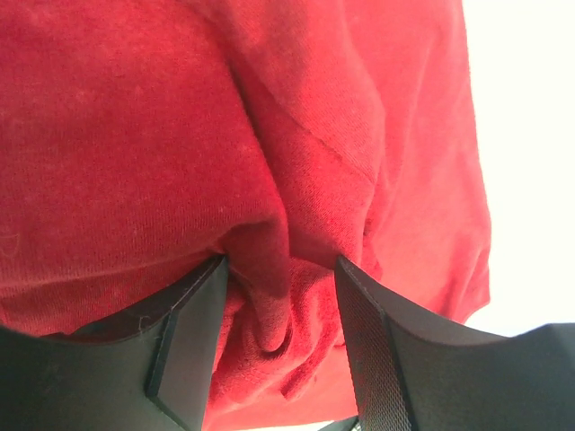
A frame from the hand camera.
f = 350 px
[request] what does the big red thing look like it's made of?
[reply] soft fabric
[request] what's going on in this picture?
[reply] a rumpled red cloth lies on a white surface, with two dark gripper fingers at the bottom of the view around a fold of it.
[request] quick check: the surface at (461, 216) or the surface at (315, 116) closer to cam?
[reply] the surface at (315, 116)
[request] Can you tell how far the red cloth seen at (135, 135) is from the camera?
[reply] 10 cm
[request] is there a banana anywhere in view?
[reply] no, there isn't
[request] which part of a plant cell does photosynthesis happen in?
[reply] the chloroplasts
